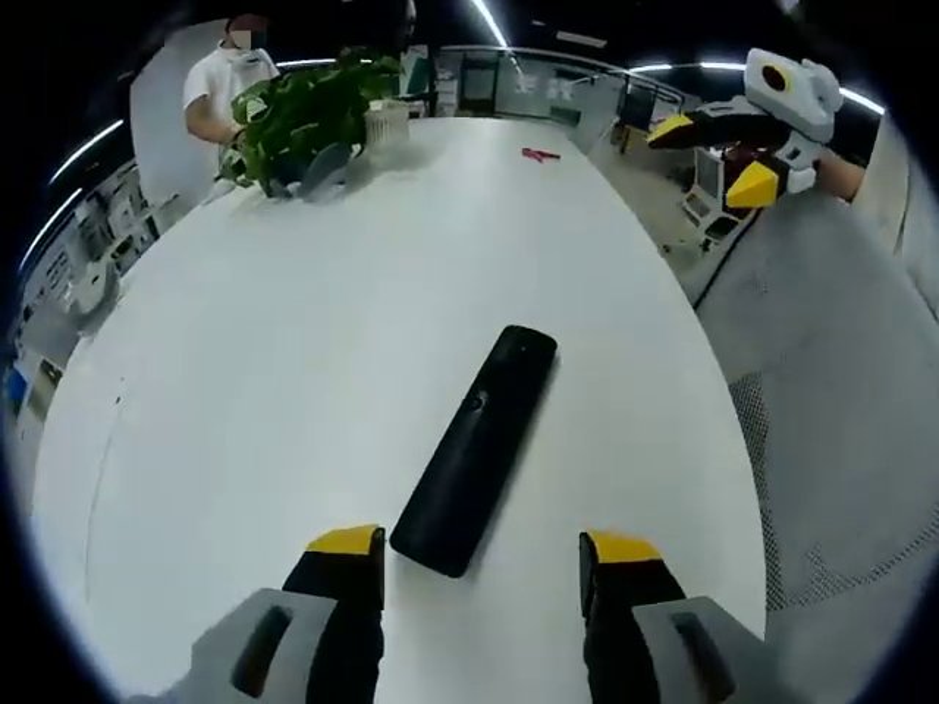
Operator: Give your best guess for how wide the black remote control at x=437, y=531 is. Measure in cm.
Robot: 3.7
